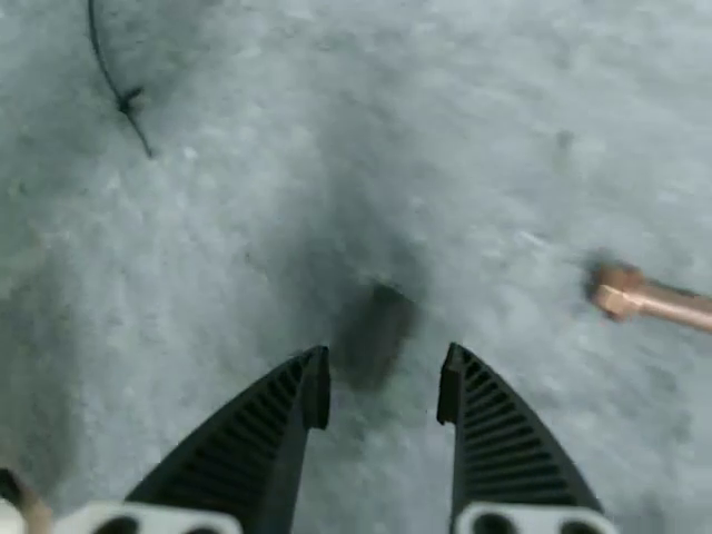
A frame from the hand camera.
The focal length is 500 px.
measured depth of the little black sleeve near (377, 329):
0.179 m
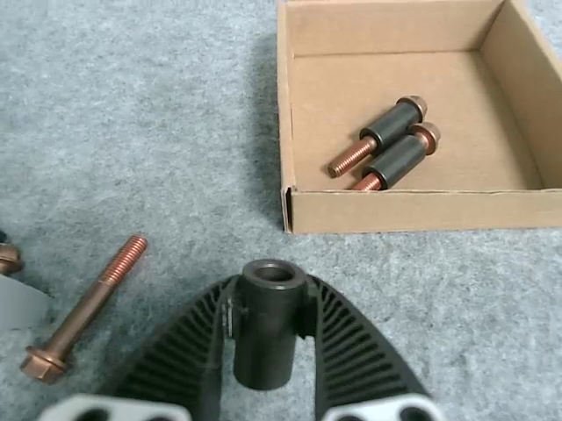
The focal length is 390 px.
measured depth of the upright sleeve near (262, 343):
0.119 m
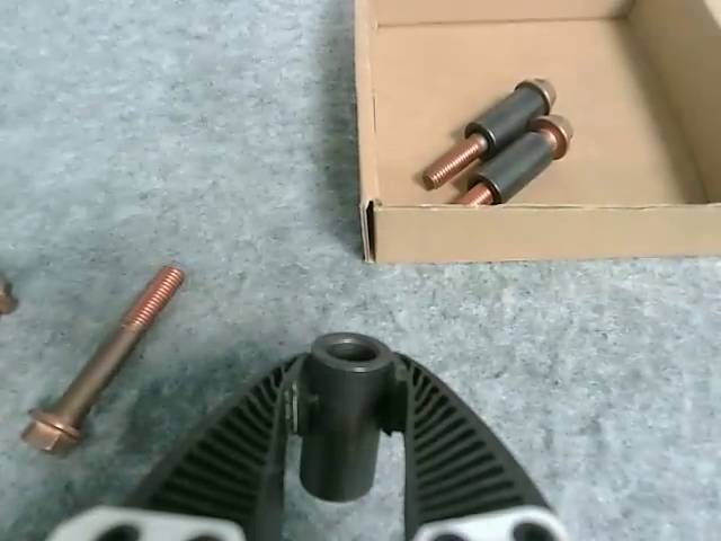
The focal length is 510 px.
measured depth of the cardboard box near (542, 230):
0.179 m
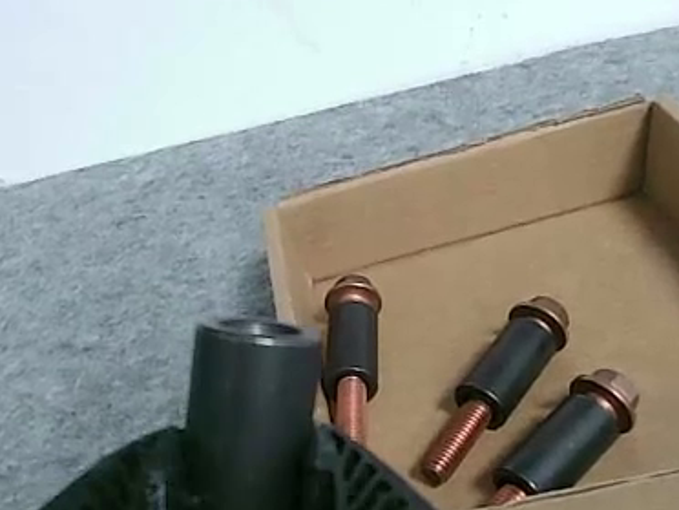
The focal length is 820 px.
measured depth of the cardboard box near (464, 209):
0.321 m
